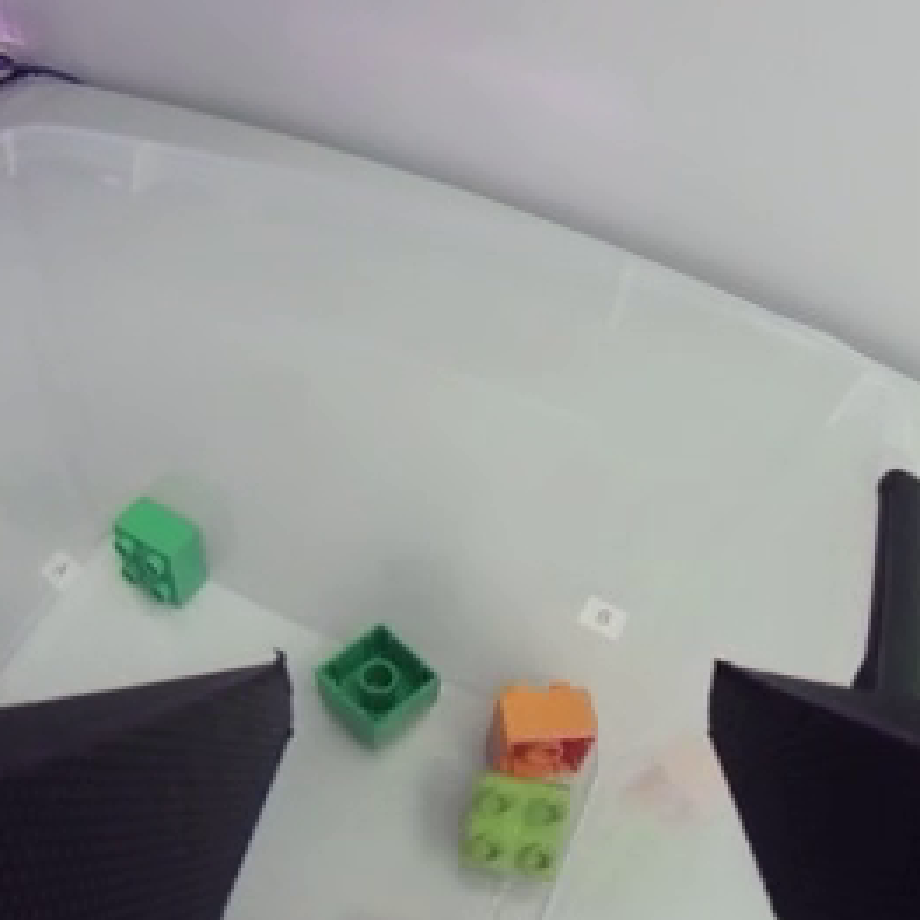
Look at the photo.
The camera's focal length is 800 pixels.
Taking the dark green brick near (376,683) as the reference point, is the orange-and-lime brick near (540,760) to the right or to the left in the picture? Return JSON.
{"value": "right"}

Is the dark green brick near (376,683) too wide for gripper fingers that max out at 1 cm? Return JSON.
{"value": true}

